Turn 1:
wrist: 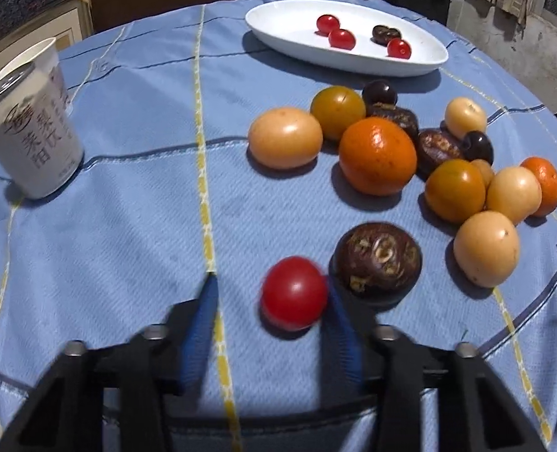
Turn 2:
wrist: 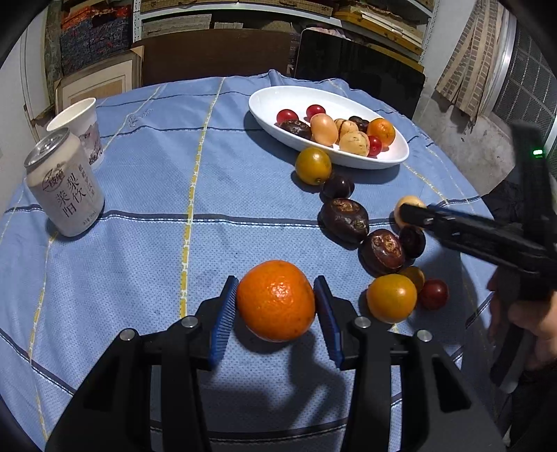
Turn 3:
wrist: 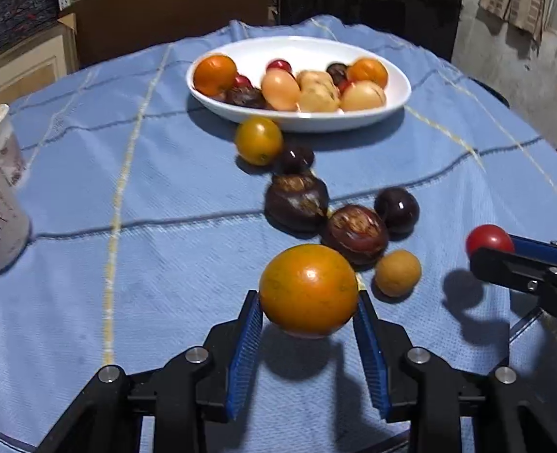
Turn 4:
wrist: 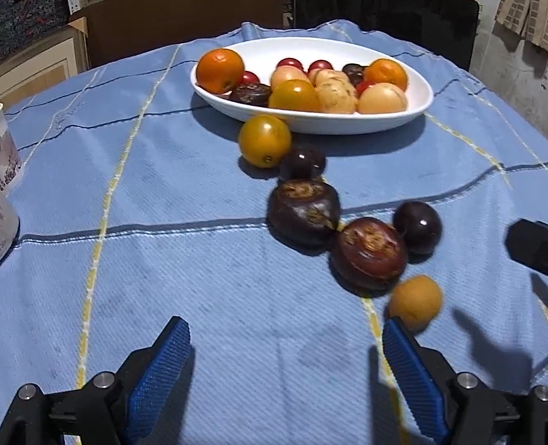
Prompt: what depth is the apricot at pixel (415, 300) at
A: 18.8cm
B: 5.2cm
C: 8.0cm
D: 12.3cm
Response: D

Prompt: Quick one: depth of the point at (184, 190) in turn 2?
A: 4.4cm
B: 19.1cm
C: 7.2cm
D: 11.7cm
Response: B

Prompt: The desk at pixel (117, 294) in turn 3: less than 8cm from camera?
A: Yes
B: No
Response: B

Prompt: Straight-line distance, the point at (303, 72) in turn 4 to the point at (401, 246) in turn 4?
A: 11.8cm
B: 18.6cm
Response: B

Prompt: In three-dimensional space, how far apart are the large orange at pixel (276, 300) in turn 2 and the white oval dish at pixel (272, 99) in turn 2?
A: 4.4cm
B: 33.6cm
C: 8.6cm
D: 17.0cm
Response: B

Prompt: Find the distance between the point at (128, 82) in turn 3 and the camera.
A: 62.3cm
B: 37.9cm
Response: B

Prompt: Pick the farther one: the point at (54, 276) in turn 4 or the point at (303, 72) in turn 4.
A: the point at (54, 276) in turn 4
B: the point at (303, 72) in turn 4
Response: B

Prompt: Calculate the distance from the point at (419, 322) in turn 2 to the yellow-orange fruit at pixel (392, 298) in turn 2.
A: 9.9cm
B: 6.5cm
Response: B

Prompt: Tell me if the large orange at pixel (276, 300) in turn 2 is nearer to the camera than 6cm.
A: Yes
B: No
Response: B

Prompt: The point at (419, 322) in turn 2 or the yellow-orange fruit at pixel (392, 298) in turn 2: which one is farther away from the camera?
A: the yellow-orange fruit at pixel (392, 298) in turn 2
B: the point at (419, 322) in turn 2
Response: B

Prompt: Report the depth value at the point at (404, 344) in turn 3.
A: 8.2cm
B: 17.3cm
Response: A

